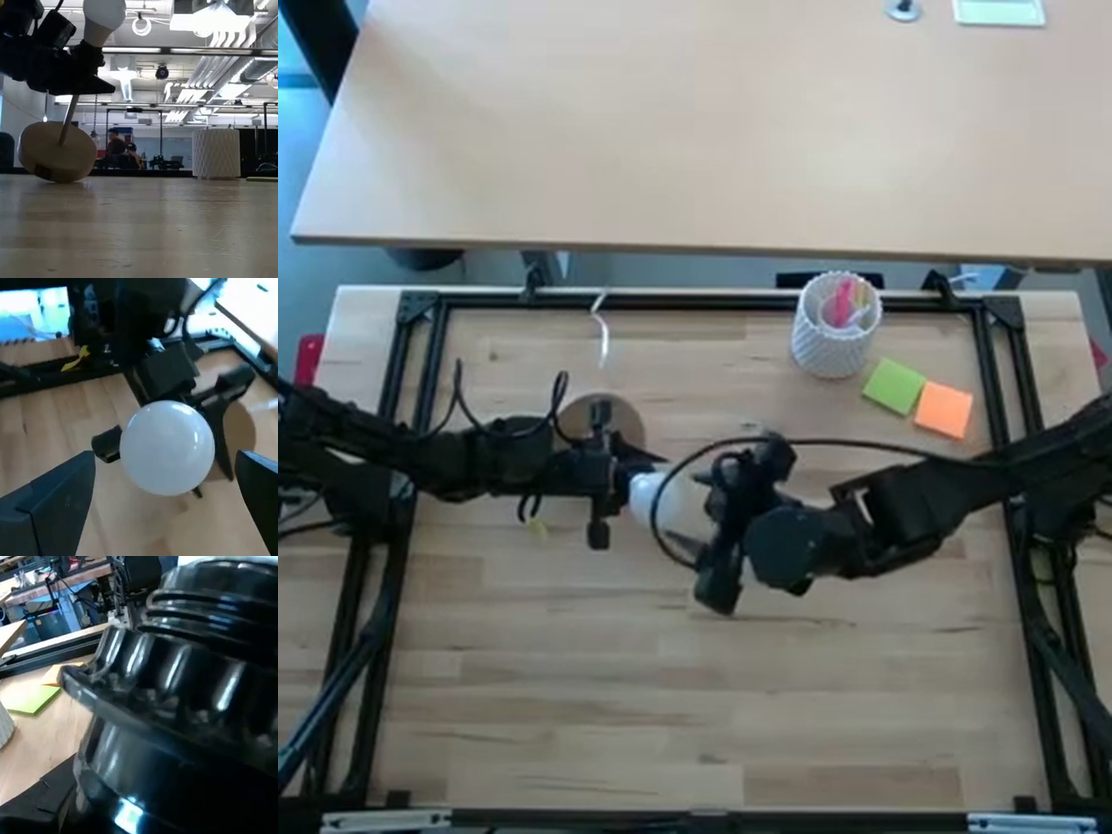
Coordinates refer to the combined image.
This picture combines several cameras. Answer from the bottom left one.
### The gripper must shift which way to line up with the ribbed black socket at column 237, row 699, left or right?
right

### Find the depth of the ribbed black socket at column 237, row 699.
about 5.8cm

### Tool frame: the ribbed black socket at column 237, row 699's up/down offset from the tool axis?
up 3.7cm

